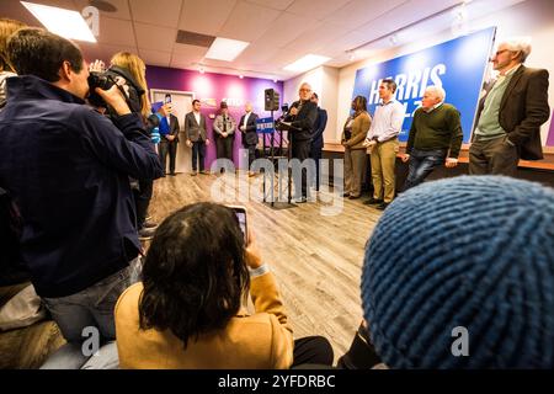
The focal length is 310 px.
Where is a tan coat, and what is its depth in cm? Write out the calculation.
Pixel: (213, 347)
Edges: (117, 341), (291, 333)
Span in pixels = sqrt((291 - 117)^2 + (341 - 333)^2) = 174 px
Physical span ≈ 52.1 cm
Distance = focal length * physical span / span in pixels = 310 * 52.1 / 174 = 92.8 cm
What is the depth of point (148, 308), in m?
0.922
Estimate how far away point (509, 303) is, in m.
0.574
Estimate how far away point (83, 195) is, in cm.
123.2
